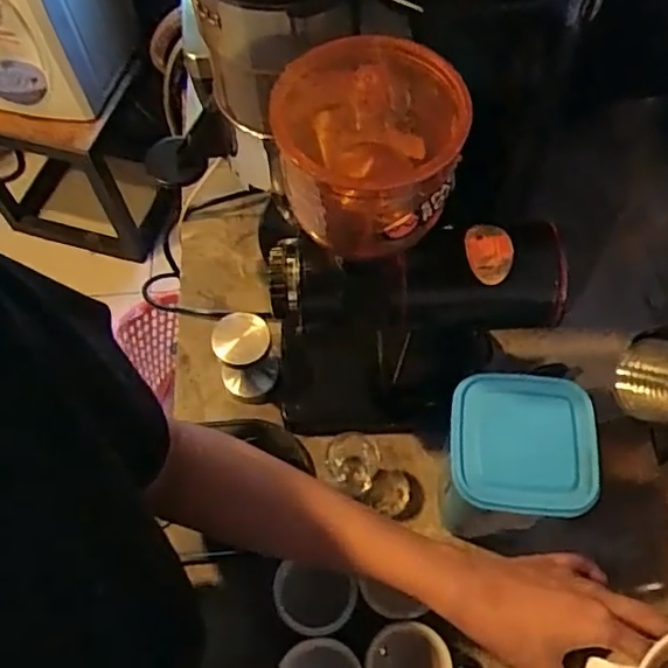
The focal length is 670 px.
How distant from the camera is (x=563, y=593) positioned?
43.1 centimetres

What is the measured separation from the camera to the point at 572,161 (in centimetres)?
83.1

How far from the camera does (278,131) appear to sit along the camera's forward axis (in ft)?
1.191

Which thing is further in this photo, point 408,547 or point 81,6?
point 81,6

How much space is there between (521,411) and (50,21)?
1.127 m

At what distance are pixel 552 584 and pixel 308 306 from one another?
24.8 centimetres

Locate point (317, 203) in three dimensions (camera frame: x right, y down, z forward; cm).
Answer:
(-1.0, -7.4, 38.0)

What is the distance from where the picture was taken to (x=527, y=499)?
1.460 feet

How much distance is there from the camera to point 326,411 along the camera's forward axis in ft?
2.028

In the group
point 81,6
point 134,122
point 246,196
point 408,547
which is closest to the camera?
point 408,547

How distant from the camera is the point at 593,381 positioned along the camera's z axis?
64.0 centimetres

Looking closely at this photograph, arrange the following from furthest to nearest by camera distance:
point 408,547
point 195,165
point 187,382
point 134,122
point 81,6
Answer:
1. point 134,122
2. point 81,6
3. point 187,382
4. point 195,165
5. point 408,547

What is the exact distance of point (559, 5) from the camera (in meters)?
0.443

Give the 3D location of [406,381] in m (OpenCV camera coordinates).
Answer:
(0.067, 0.043, 0.607)

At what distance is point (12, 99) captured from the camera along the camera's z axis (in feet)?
4.205

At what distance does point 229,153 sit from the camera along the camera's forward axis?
54.7 centimetres

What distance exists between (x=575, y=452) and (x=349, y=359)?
0.218 m

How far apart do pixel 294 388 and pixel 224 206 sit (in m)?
0.233

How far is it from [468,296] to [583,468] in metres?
0.144

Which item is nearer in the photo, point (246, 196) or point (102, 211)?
point (246, 196)

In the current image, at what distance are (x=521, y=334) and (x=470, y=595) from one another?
314 millimetres

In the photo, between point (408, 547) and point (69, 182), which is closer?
point (408, 547)

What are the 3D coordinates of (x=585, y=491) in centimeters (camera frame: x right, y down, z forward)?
(16.7, 10.4, 44.3)
